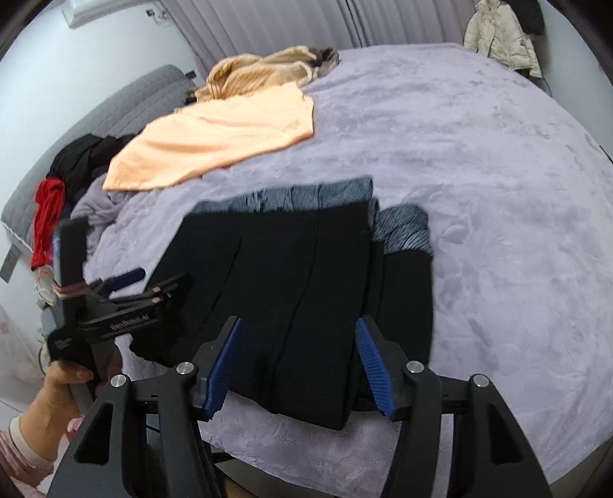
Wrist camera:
Query: Quick one: depth of the bed at x=500, y=189? Reply in plain English.
Result: The distance from the camera to the bed at x=500, y=189 is 21.3 cm.
Query: Determine whether the spot at x=440, y=153 is positioned farther from the camera than the spot at x=346, y=255.
Result: Yep
Query: How far from the spot at x=346, y=255 is the black pants at x=305, y=291? Reply in plain English.
Result: Taking depth into account, the black pants at x=305, y=291 and the spot at x=346, y=255 are 3.9 cm apart.
Query: the depth at the black pants at x=305, y=291? Reply in plain English.
Result: From where the picture was taken, the black pants at x=305, y=291 is about 16.9 cm away.
Query: Compute the depth of the spot at x=382, y=390 in camera coordinates. Reply in plain English.
Result: The spot at x=382, y=390 has a depth from the camera of 7.2 cm.
